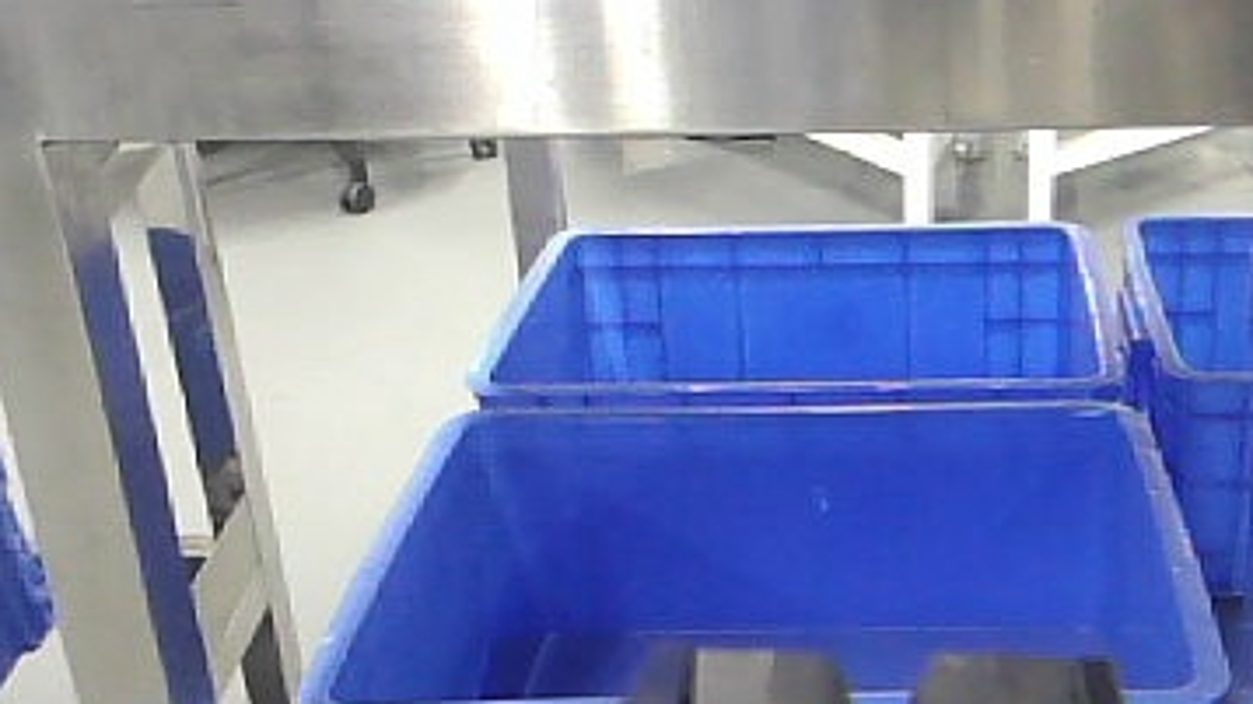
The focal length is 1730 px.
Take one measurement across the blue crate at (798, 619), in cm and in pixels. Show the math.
Real span ≈ 41.8 cm
Edges: (302, 701), (1186, 556)
Apparent span = √((1186 - 302)² + (701 - 556)²) = 896 px
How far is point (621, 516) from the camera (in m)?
1.066
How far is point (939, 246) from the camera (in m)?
1.321
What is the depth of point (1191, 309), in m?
1.300
